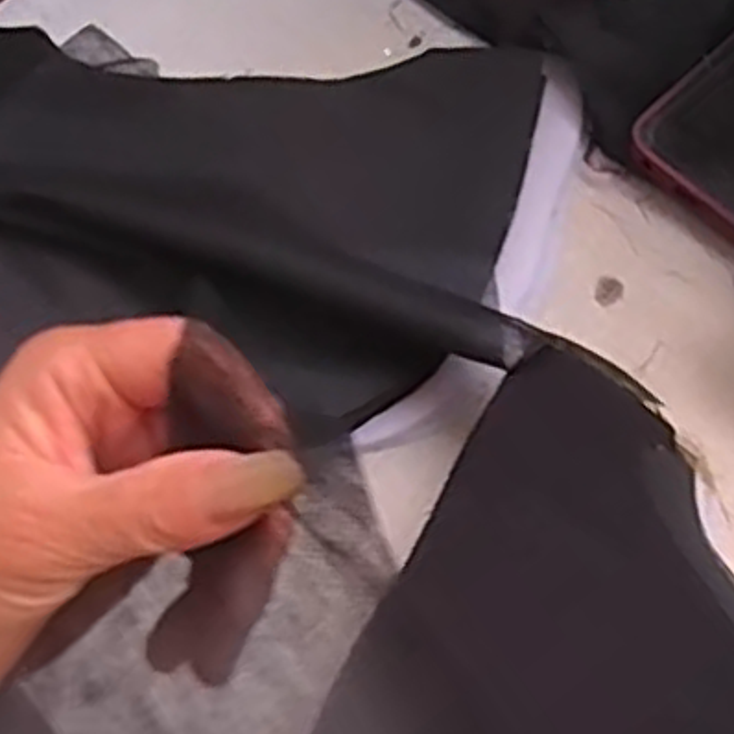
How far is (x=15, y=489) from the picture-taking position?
240 millimetres

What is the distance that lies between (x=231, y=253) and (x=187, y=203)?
3.7 cm

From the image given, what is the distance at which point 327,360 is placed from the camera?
42.3 cm

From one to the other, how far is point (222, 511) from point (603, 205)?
0.968ft

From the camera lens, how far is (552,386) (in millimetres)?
379

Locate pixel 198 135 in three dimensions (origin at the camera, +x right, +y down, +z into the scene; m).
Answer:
(-0.075, -0.103, 0.474)

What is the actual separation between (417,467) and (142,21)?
0.925 ft

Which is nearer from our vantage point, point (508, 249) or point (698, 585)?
point (698, 585)

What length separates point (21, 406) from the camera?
25.2 cm

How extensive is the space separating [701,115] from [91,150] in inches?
10.63

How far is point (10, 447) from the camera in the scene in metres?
0.247

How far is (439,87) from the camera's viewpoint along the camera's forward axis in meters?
0.469

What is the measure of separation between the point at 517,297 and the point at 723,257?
9.2cm

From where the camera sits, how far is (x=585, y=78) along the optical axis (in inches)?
19.01

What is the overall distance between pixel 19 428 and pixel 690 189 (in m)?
0.315

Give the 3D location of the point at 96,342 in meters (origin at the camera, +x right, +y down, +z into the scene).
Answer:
(-0.062, -0.006, 0.251)

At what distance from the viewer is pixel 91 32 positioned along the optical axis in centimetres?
50.6

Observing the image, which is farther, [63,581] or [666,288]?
[666,288]

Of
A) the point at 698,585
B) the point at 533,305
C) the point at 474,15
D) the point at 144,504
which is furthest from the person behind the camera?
the point at 474,15

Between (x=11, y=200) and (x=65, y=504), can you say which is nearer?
(x=65, y=504)

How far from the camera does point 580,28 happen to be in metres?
0.489

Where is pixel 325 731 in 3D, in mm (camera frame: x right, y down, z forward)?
(-12, 111, 344)

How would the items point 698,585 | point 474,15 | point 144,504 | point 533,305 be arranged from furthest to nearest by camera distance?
point 474,15, point 533,305, point 698,585, point 144,504
